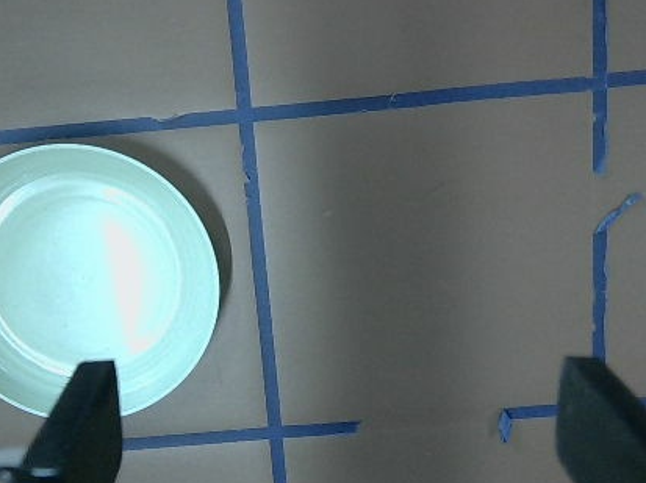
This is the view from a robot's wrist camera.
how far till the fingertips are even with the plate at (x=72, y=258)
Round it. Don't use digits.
Thirty-four centimetres.

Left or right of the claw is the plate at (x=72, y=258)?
Left.

